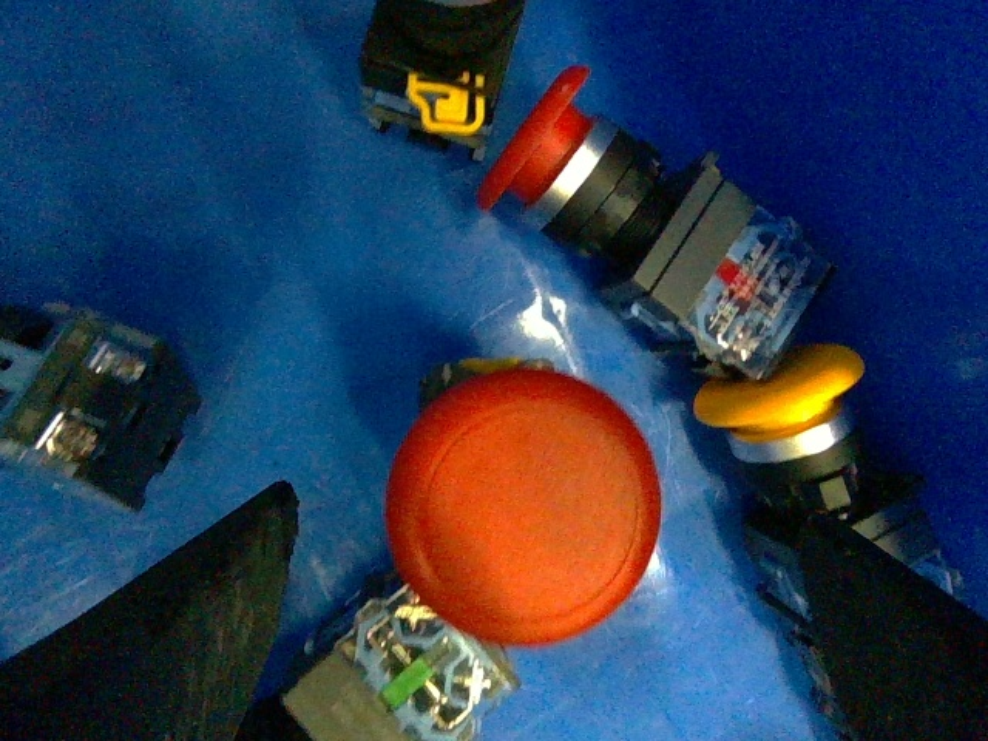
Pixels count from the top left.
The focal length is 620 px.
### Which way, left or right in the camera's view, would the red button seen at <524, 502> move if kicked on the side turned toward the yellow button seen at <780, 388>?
left

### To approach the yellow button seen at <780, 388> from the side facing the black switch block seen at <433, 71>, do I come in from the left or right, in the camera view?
left

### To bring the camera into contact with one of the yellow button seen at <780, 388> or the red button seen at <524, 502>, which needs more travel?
the yellow button

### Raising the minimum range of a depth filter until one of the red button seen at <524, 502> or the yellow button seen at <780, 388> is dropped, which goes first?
the red button

